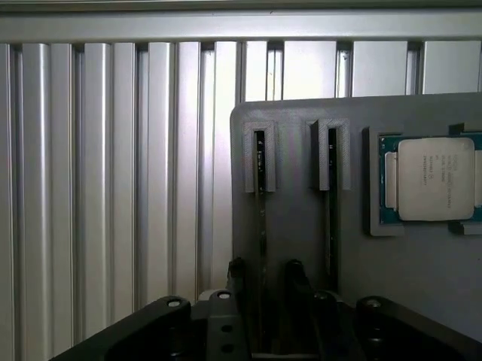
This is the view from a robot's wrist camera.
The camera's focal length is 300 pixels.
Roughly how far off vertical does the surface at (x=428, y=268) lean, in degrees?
89
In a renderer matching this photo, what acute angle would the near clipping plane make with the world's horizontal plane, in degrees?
4
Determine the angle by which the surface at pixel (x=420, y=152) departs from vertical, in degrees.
87
